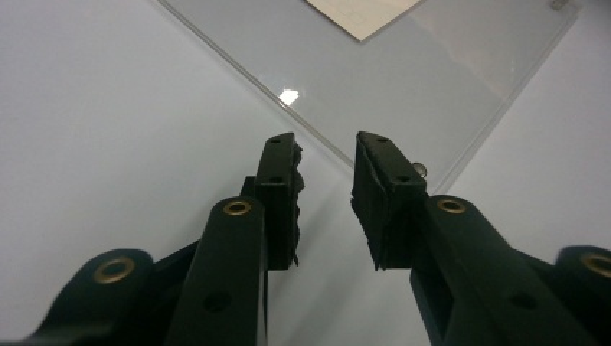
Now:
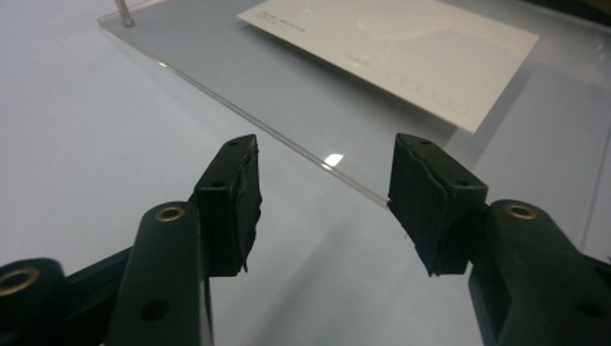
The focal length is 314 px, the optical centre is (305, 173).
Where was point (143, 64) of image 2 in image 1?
[150, 20]
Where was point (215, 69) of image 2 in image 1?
[238, 29]
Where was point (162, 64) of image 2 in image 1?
[173, 21]
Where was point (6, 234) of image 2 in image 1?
[15, 241]
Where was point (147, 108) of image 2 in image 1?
[163, 78]
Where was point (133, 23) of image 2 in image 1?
out of view
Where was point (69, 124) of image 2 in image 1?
[71, 99]
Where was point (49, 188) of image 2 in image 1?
[59, 181]
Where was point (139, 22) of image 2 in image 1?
out of view
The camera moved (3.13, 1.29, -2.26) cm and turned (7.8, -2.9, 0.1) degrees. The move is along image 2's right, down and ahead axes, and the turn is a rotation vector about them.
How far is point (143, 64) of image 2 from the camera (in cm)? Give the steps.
In image 1: (150, 20)
Lens distortion: small
With the camera's turn undone = (150, 20) rotated by (-7.8, 2.9, -0.1) degrees = (177, 73)
Disparity in x = 177 - 143 = 34 px
Pixels from centre = 177 - 305 = -128 px
Depth = (focal length · move right - pixels from centre · move ahead) / disparity = (314 · 3.13 - (-128) · (-2.26)) / 34 = (982.82 - 289.28) / 34 = 693.54 / 34 = 20.4 cm
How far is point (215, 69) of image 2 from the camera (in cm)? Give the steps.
In image 1: (238, 29)
Lens distortion: small
With the camera's turn undone = (238, 29) rotated by (-7.8, 2.9, -0.1) degrees = (257, 79)
Disparity in x = 257 - 215 = 42 px
Pixels from centre = 257 - 305 = -48 px
Depth = (focal length · move right - pixels from centre · move ahead) / disparity = (314 · 3.13 - (-48) · (-2.26)) / 42 = (982.82 - 108.48) / 42 = 874.34 / 42 = 20.8 cm
